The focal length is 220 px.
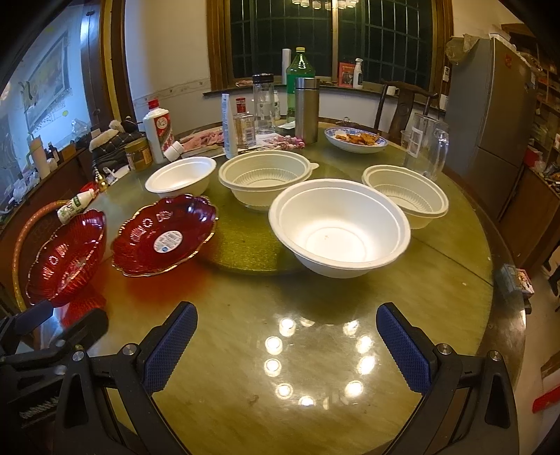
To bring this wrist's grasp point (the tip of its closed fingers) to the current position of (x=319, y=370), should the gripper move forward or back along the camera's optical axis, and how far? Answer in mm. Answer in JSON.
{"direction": "forward", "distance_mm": 55}

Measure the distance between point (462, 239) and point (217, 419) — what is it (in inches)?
18.46

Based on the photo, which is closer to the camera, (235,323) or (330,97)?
(235,323)

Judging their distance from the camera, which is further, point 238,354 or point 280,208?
point 280,208

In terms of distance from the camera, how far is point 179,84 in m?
1.25

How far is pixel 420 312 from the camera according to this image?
0.723 feet

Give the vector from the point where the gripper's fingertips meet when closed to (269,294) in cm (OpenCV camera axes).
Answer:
(-2.1, 2.6, 12.0)

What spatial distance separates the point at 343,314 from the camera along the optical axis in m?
0.23

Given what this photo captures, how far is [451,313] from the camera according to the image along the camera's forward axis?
0.21m

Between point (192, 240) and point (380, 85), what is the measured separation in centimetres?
178.2

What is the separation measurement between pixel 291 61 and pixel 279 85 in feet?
0.73

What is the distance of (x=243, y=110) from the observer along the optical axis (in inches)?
18.48

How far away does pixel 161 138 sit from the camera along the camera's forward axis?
1.477 feet

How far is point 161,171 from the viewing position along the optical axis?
348mm

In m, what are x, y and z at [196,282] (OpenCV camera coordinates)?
(-0.117, 0.054, 0.260)

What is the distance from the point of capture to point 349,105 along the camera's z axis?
4.472 ft

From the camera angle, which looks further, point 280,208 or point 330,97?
point 330,97

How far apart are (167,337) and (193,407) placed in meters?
0.15

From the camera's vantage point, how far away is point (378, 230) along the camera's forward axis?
0.25m

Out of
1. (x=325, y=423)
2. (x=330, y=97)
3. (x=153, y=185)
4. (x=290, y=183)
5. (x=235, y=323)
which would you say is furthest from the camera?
(x=330, y=97)

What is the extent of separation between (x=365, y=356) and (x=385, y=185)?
0.927ft

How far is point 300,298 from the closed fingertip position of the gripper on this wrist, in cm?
12.1

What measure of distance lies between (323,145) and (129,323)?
1.937ft

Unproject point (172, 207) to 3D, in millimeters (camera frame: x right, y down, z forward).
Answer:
(-174, -52, 295)

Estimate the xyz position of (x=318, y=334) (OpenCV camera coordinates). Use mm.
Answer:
(34, 99, 212)

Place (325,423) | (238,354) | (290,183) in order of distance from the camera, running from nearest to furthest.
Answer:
(325,423)
(238,354)
(290,183)

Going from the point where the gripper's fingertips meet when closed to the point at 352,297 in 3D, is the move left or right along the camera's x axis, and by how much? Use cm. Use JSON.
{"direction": "right", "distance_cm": 7.9}
